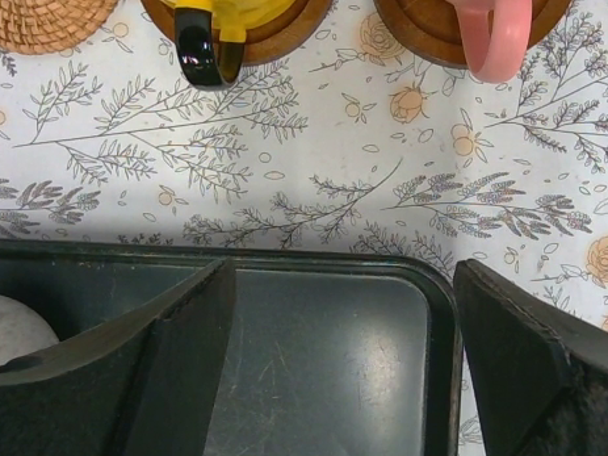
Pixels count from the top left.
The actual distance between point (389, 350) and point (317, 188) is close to 101 mm.
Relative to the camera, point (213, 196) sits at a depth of 295 mm.
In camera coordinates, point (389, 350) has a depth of 293 mm.
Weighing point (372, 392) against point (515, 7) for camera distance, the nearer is point (515, 7).
